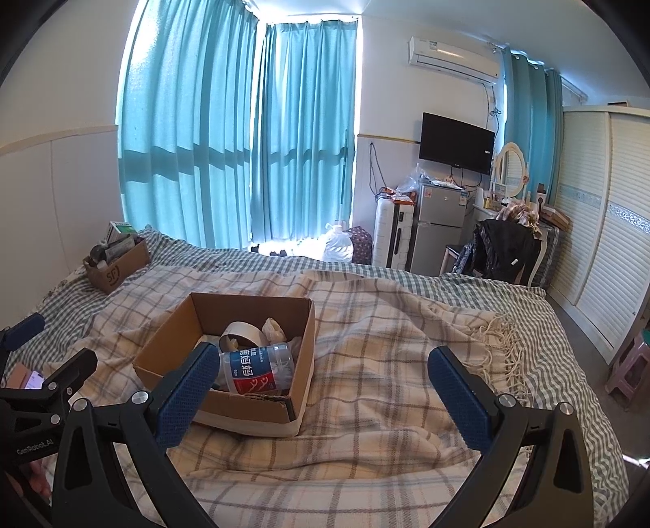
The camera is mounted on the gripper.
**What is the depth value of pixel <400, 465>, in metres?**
About 0.222 metres

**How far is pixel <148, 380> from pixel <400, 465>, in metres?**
About 0.323 metres

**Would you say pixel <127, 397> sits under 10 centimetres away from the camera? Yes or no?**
No

